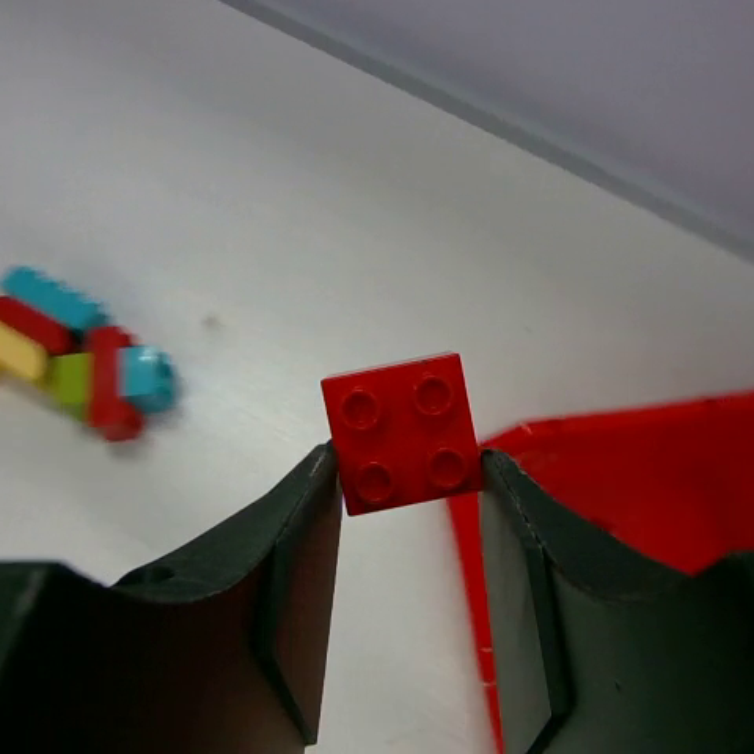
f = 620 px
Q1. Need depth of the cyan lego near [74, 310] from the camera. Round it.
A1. 37 centimeters

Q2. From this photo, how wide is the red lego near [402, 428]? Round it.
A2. 3 centimeters

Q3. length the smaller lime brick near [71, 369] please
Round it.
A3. 3 centimeters

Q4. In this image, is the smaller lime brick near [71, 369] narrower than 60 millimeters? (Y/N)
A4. Y

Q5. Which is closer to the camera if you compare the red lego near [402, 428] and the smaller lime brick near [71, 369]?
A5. the red lego

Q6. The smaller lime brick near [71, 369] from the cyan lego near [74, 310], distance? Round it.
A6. 4 centimeters

